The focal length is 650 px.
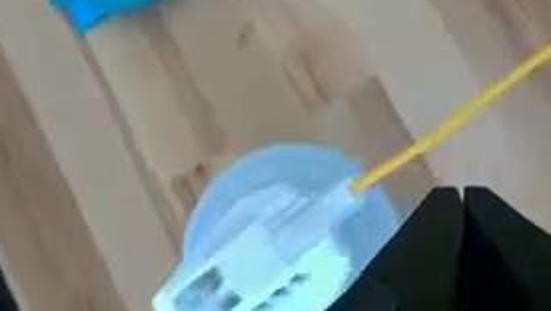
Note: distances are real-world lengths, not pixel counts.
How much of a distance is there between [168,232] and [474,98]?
0.598ft

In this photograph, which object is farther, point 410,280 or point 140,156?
point 140,156

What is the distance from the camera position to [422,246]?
3.07 inches

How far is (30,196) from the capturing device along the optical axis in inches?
15.52

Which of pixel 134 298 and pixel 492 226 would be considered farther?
pixel 134 298

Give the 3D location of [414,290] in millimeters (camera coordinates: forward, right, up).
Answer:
(68, 15, -14)

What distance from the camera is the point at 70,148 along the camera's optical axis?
1.284 feet

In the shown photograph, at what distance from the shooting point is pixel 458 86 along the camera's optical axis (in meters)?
0.345

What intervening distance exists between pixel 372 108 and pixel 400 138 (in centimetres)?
2.3

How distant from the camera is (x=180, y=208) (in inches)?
14.74

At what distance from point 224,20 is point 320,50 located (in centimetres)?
5.8

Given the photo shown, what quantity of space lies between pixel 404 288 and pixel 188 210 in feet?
1.020

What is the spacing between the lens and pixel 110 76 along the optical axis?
39.0 centimetres

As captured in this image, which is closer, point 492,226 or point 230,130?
point 492,226

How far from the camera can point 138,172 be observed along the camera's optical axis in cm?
38.2

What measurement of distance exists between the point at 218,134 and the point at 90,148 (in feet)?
0.238

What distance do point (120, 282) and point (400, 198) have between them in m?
0.158

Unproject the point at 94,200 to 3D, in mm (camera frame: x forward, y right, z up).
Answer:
(386, -96, -24)

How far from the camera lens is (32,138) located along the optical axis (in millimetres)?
397

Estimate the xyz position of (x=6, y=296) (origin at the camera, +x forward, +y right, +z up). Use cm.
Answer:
(39.2, -14.2, -7.5)

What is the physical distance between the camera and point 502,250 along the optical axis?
77mm
